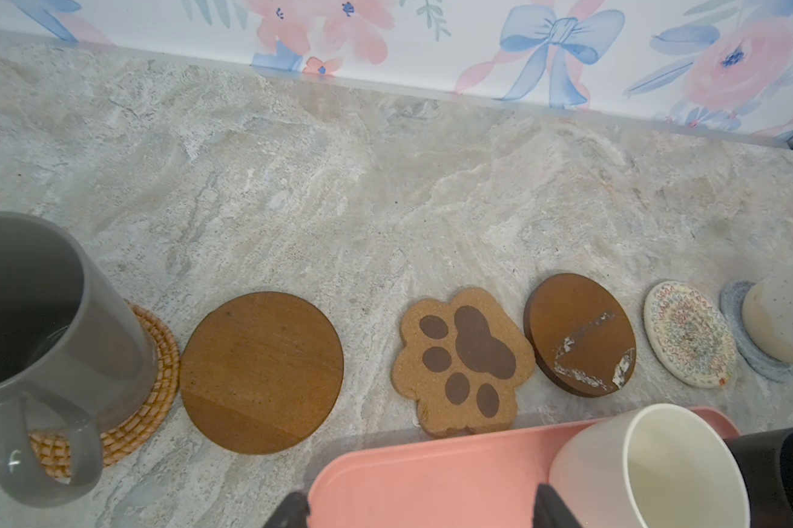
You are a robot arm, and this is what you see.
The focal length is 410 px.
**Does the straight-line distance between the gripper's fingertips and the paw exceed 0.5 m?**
nope

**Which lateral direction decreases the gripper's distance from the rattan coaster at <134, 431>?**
left

